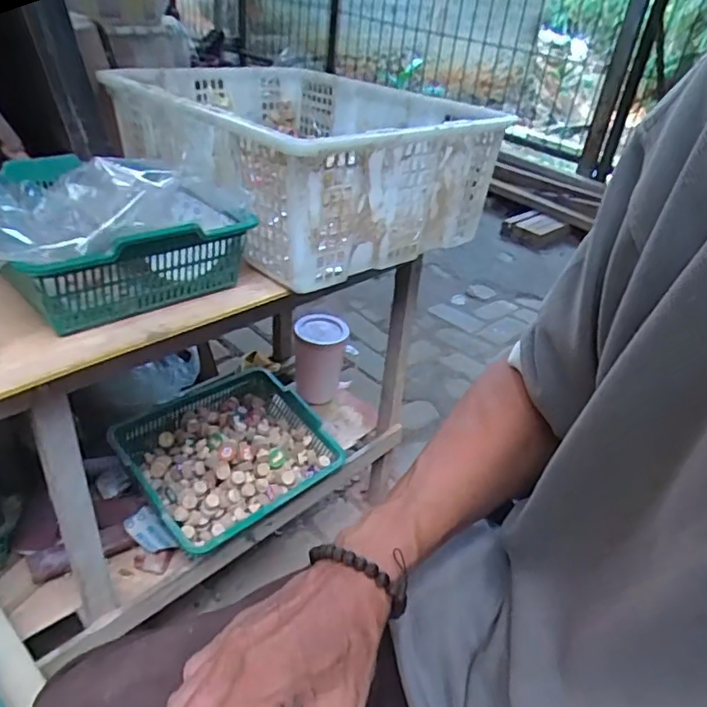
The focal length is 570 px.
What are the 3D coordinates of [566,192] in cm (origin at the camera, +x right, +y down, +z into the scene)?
(94.3, -71.2, 252.0)

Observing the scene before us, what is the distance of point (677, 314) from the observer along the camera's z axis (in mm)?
236

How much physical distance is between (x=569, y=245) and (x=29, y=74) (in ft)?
7.210

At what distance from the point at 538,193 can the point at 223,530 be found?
218.5 centimetres

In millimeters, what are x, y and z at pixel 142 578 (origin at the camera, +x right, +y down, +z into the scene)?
(-283, 302, 765)

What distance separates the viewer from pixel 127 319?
1.786 ft

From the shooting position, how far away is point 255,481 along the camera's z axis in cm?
84.9

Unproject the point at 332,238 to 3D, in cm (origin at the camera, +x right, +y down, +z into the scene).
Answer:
(-2.2, -12.0, 59.4)

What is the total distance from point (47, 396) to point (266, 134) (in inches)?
12.08

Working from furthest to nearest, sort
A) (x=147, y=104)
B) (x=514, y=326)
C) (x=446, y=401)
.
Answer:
(x=514, y=326) → (x=446, y=401) → (x=147, y=104)

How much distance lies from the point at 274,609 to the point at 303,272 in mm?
352

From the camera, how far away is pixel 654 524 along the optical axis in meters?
0.249

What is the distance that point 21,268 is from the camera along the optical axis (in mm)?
450

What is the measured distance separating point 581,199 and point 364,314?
1.368 metres

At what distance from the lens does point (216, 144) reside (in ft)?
2.228

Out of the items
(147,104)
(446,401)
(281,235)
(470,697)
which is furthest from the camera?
(446,401)

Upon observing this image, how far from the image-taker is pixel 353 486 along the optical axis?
3.750ft

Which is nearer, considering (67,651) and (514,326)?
(67,651)

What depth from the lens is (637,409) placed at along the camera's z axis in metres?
0.260

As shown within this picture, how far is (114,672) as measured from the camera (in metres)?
0.418

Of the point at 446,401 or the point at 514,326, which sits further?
the point at 514,326

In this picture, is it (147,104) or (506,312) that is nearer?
(147,104)

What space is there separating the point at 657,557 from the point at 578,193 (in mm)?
2600
